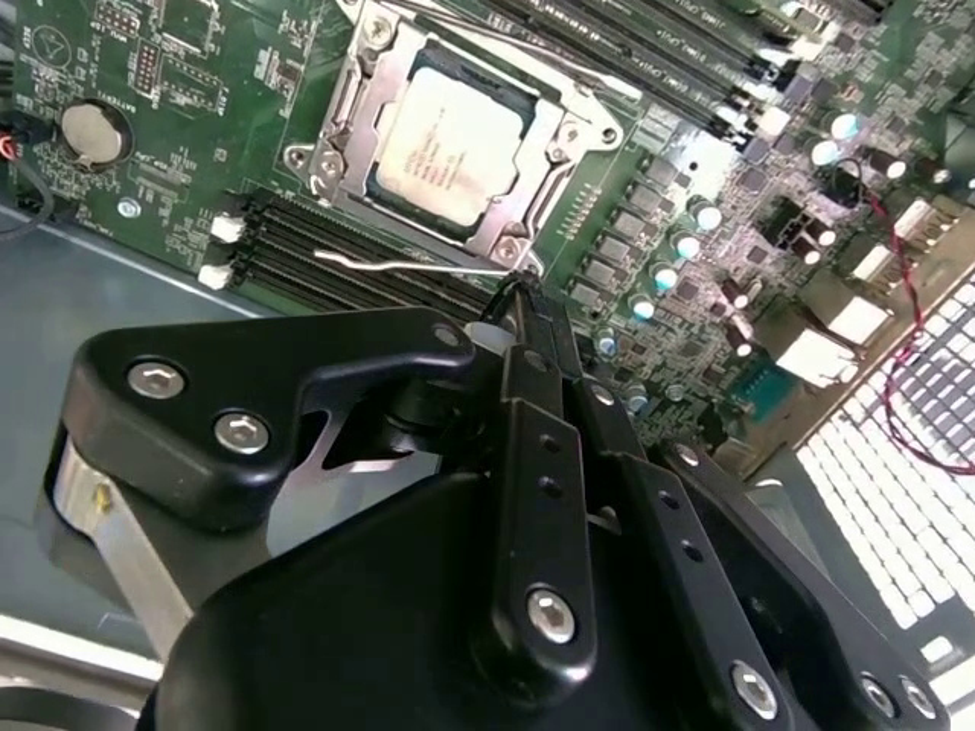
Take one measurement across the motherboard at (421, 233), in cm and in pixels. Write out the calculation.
True size ≈ 30.9 cm
Edges: (101, 233), (951, 233)
Size in pixels = 951 − 101 = 850 px
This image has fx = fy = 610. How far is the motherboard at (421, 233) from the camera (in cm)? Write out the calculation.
Distance from the camera = focal length × true size ÷ size in pixels = 610 × 30.9 ÷ 850 = 22.2 cm
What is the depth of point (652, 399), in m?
0.264
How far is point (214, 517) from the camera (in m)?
0.072
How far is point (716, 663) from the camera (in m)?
0.067
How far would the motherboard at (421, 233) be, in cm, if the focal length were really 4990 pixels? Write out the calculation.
Distance from the camera = focal length × true size ÷ size in pixels = 4990 × 30.9 ÷ 850 = 181.4 cm
